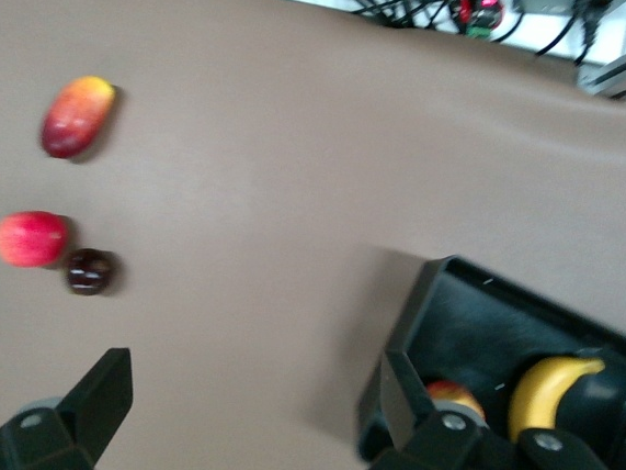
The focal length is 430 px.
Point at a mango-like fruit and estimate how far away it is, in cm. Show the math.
Pixel: (78, 112)
Edge pixels: (52, 156), (99, 77)
Apparent size = sqrt((99 - 52)^2 + (156 - 77)^2) = 92 px
True size: about 12.0 cm
Distance from the camera = focal length * true size / apparent size = 430 * 12.0 / 92 = 56.1 cm
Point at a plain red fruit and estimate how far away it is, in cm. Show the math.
Pixel: (27, 238)
Edge pixels: (30, 211), (30, 266)
Apparent size = 266 - 211 = 55 px
True size: about 6.9 cm
Distance from the camera = focal length * true size / apparent size = 430 * 6.9 / 55 = 53.9 cm
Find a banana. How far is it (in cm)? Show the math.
Pixel: (544, 384)
Edge pixels: (510, 434), (575, 357)
Apparent size = sqrt((575 - 510)^2 + (434 - 357)^2) = 101 px
True size: about 12.0 cm
Distance from the camera = focal length * true size / apparent size = 430 * 12.0 / 101 = 51.1 cm
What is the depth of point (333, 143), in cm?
56.4
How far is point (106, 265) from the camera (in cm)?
54.4
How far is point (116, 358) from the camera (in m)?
0.139
